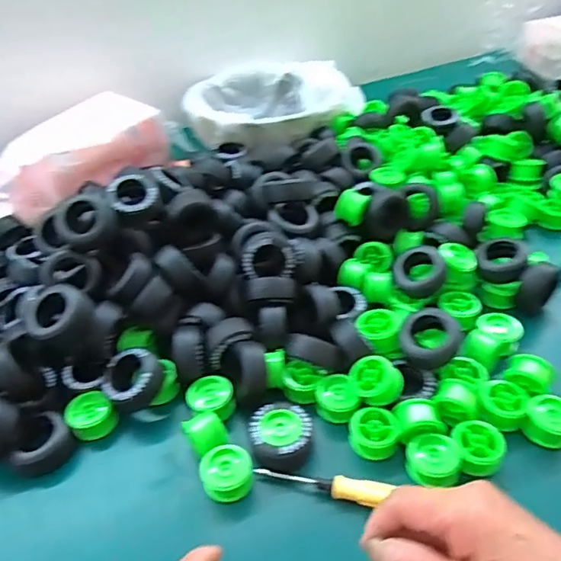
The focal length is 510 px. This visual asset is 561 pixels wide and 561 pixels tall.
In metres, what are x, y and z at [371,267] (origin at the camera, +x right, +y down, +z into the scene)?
(0.092, -0.013, 0.512)

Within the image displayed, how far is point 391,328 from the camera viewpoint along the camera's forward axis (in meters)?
0.42

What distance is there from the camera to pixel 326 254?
1.603 ft

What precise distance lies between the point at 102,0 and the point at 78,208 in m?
0.72

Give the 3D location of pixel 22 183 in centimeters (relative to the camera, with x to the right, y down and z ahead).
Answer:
(-30.6, -11.5, 60.2)

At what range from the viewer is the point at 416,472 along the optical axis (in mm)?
363

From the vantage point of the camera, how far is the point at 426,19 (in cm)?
94.3

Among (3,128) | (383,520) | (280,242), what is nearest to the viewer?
(383,520)

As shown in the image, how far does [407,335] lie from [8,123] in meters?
0.88

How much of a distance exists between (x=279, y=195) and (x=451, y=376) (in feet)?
0.77

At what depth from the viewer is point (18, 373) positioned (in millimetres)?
397

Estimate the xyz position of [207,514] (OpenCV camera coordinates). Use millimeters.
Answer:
(-52, 168, 364)

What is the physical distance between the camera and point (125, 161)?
66.2cm

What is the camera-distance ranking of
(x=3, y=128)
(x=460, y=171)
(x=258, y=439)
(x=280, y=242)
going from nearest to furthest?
(x=258, y=439)
(x=280, y=242)
(x=460, y=171)
(x=3, y=128)

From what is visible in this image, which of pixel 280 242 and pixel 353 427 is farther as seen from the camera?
pixel 280 242

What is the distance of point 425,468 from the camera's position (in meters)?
0.36

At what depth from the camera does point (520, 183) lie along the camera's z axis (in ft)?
1.97

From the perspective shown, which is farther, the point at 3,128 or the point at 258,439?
the point at 3,128

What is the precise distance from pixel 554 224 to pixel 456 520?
43.3 cm

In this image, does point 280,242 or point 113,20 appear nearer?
point 280,242

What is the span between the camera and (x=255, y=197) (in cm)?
54.4

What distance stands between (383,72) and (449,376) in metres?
0.80

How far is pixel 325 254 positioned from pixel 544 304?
0.714ft
